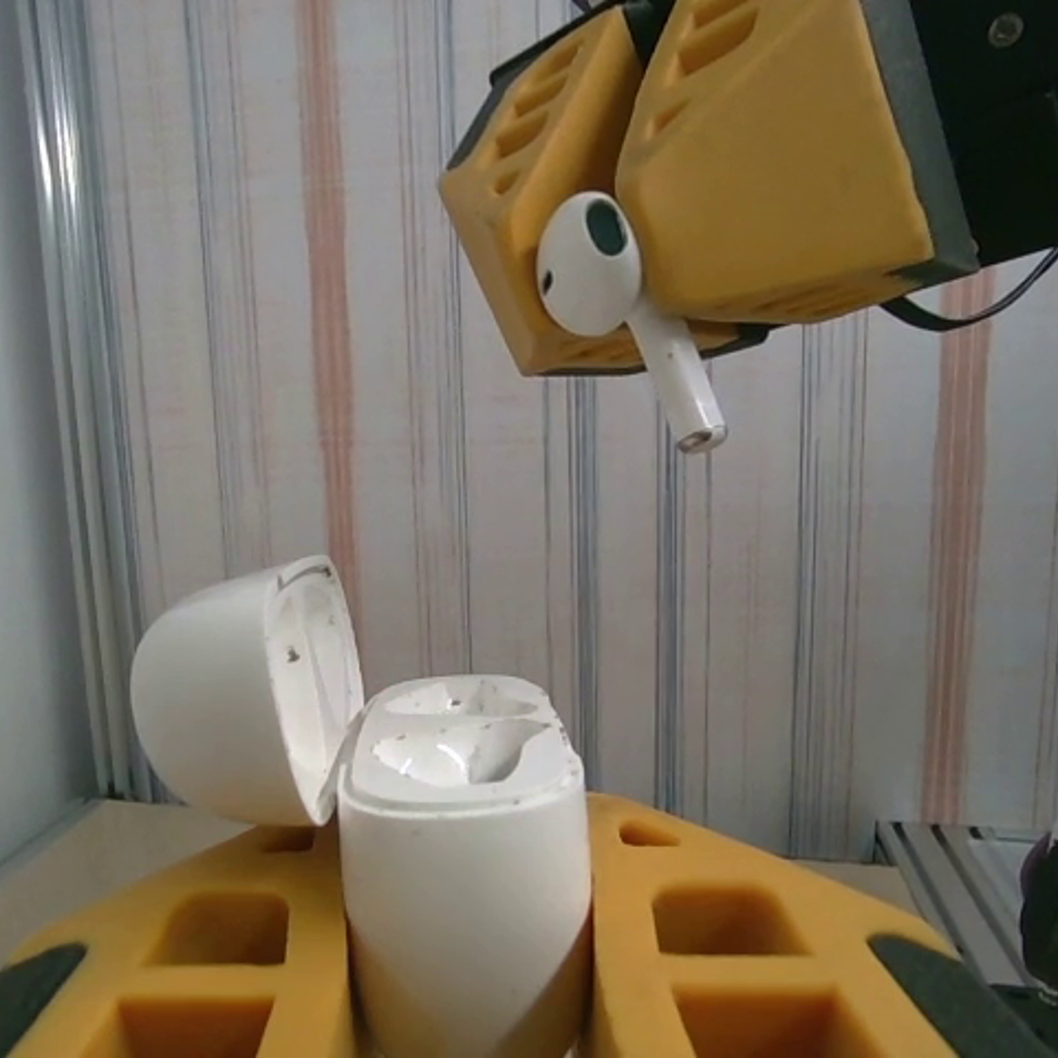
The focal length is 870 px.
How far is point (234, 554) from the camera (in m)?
0.842
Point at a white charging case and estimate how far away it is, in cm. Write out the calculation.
Pixel: (452, 783)
Opposite edges: (228, 582), (580, 1017)
Size in pixels = √((580 − 228)² + (1017 − 582)²) = 560 px
Actual size ≈ 4.8 cm
Distance from the camera = focal length × actual size ÷ size in pixels = 870 × 4.8 ÷ 560 = 7.5 cm
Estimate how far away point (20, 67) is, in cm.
84.5
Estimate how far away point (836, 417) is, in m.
0.705
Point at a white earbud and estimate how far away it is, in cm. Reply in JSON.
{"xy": [589, 254], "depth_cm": 9.5}
